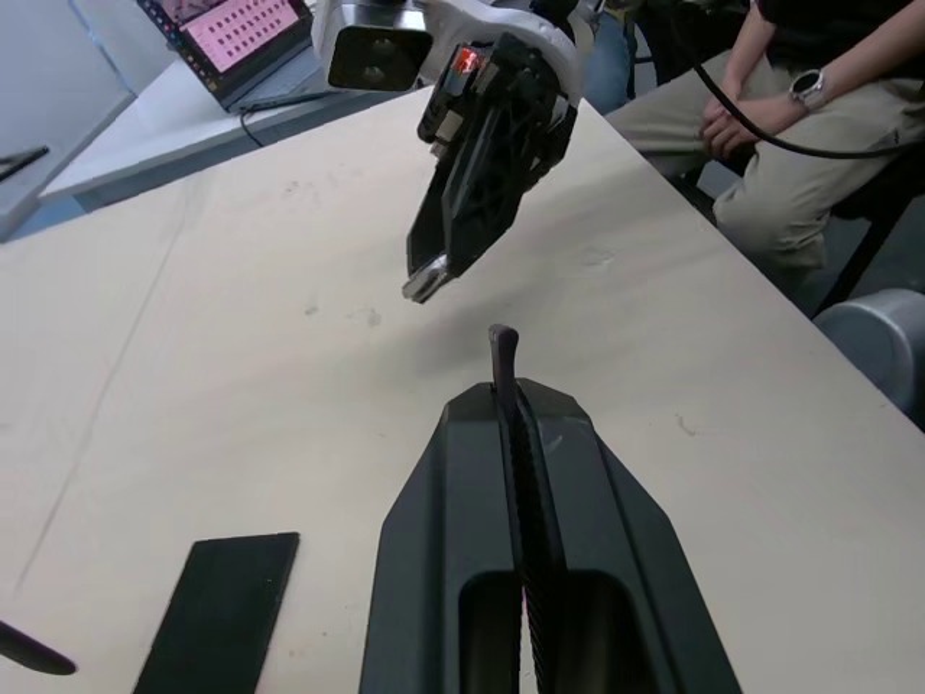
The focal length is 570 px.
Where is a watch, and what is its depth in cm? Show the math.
Position in the image: (807, 90)
Edge pixels: (806, 73), (808, 109)
Apparent size = sqrt((808 - 806)^2 + (109 - 73)^2) = 36 px
Physical size ≈ 5.5 cm
Distance = focal length * physical size / apparent size = 570 * 5.5 / 36 = 87.1 cm
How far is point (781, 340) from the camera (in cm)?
24.8
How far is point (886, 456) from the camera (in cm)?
19.9
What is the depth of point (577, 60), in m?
0.24
